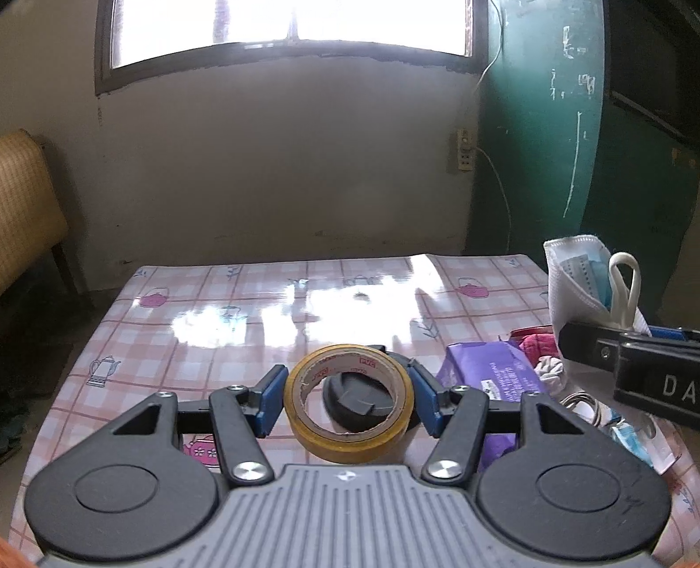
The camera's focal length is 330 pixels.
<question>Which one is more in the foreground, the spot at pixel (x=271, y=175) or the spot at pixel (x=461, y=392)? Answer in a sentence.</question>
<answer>The closer one is the spot at pixel (x=461, y=392).</answer>
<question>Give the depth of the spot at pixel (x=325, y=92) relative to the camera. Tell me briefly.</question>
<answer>Estimated at 96.5 centimetres.</answer>
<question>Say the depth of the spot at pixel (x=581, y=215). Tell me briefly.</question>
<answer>68.5 centimetres from the camera.</answer>
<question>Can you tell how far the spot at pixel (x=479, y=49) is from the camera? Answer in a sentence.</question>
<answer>I'd estimate 95.1 centimetres.</answer>
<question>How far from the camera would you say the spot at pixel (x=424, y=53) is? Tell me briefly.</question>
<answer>Roughly 93.8 centimetres.</answer>
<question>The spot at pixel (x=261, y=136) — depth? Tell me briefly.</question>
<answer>Estimated at 100.0 centimetres.</answer>
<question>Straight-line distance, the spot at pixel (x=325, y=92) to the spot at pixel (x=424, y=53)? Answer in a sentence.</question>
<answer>It's about 39.2 centimetres.</answer>
